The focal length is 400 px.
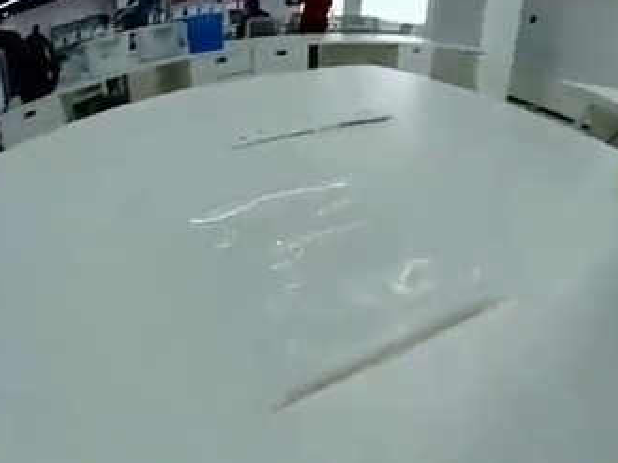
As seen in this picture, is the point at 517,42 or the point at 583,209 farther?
the point at 517,42

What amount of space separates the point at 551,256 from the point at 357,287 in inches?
7.51

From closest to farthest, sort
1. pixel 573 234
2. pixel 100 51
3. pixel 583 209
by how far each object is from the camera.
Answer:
pixel 573 234 → pixel 583 209 → pixel 100 51

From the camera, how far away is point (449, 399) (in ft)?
0.655

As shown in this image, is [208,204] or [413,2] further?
[413,2]

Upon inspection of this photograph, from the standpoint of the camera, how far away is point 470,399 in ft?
0.649

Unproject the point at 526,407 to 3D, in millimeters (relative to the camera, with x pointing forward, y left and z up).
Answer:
(188, -124, -99)

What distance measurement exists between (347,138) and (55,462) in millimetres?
531

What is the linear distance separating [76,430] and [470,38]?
16.676 feet

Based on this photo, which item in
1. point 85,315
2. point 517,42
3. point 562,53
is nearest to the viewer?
point 85,315

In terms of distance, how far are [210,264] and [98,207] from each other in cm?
21.2

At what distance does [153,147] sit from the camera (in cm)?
60.2

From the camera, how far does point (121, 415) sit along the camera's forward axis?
0.198m

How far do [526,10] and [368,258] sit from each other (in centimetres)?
543.4

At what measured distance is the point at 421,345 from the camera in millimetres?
237

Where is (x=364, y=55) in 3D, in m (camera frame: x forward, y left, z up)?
(3.232, -0.417, 1.555)

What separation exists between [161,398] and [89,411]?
0.166 feet

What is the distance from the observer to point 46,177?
563 mm

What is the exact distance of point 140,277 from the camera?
310 millimetres

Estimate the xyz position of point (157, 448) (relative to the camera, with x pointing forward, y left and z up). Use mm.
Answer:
(180, 87, -110)

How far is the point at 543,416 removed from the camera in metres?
0.181

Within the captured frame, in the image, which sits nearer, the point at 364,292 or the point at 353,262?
the point at 364,292

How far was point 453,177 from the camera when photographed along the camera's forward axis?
46.4cm
